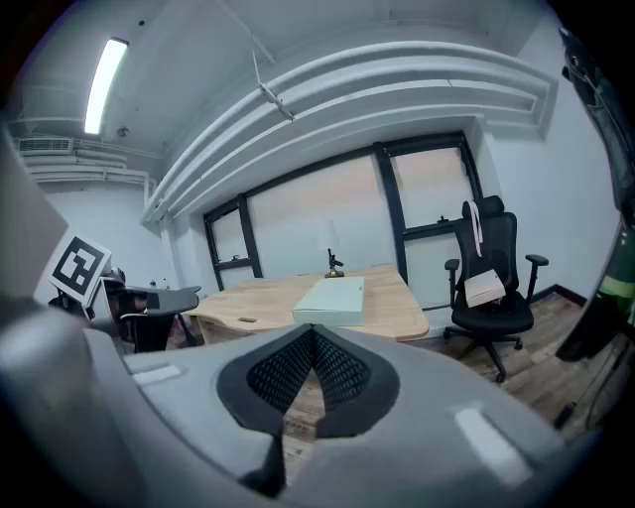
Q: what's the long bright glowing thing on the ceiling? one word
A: light
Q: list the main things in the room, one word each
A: table, chair, lamp, box, windows, pipes
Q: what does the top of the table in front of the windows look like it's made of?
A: light-colored wood
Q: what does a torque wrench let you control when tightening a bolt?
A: how much torque is applied
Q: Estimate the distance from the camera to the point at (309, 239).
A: 155.7 cm
